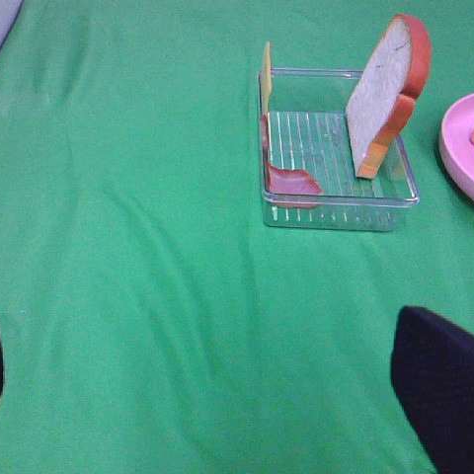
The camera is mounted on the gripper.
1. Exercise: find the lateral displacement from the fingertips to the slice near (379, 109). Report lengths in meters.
0.177 meters right
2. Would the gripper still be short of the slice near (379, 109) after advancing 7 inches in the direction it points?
Yes
